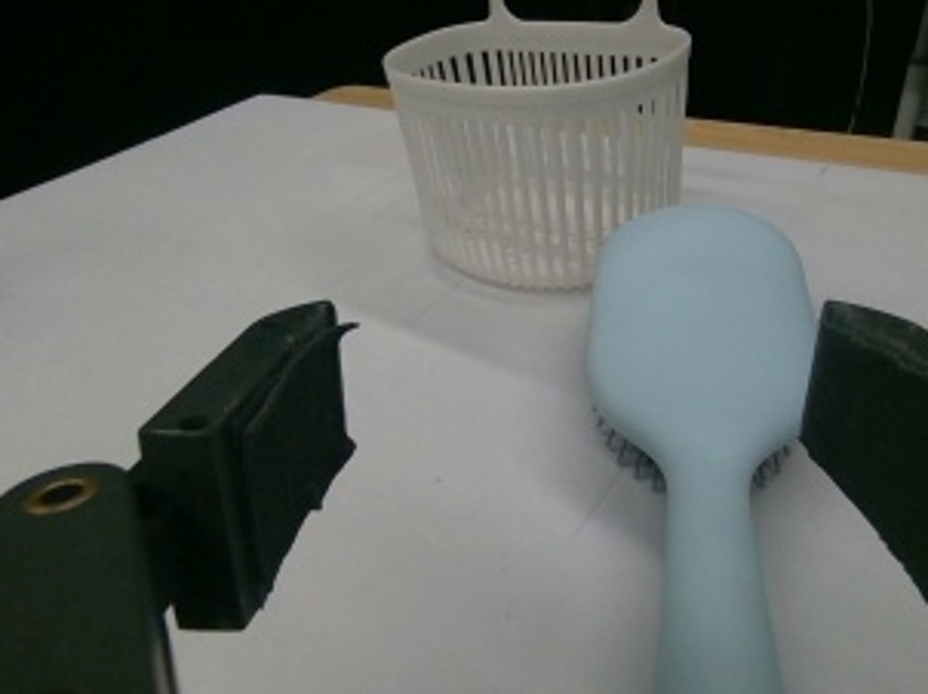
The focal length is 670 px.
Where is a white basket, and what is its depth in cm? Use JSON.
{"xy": [539, 102], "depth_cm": 24.2}
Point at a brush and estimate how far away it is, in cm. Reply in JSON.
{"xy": [702, 305], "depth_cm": 20.9}
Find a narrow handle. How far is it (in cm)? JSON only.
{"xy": [720, 658], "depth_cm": 13.4}
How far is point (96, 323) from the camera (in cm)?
32.3
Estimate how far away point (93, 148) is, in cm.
67.7
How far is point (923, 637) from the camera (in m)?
0.16
